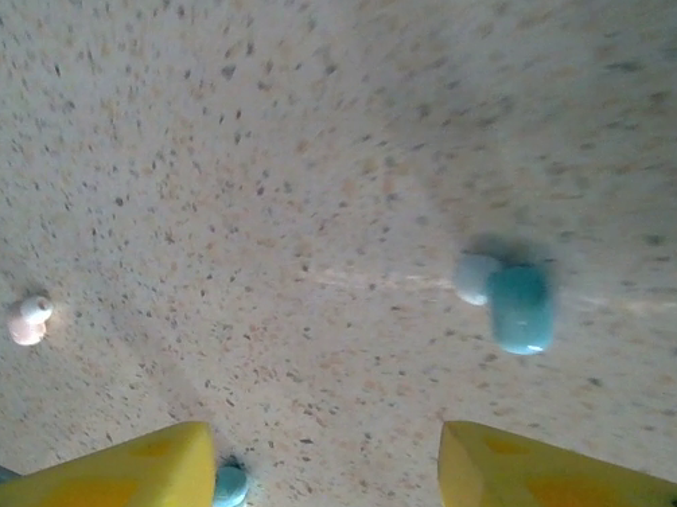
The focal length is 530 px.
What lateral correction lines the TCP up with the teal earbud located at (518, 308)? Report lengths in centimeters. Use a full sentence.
The lateral offset of the teal earbud located at (518, 308) from the gripper fingertips is 4.4 cm right.
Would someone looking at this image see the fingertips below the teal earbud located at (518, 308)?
Yes.
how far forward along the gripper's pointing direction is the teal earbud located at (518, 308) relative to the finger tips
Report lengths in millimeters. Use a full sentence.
Along the gripper's pointing direction, the teal earbud located at (518, 308) lies ahead of the fingertips by 35 mm.
